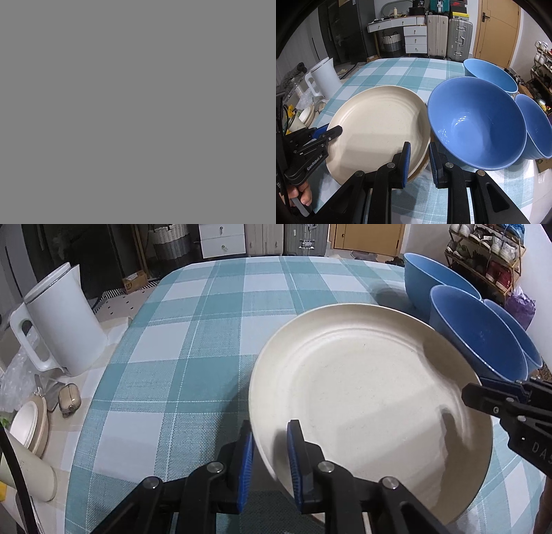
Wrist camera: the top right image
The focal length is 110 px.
From the camera, how far is the spot at pixel (459,198)?
1: 0.9 inches
2: 3.3 inches
3: 1.7 inches
3
For this image, is the camera closer to the spot at pixel (384,199) or not, when compared with the cream plate at (379,124)?
1: No
2: Yes
2
If I'm looking through this camera, how far away is the spot at pixel (498,54)?
1: 90.5 inches
2: 59.2 inches
2
Checking: how far is the spot at pixel (352,85) from my camera right now?
1: 8.1 inches
2: 15.1 inches
2
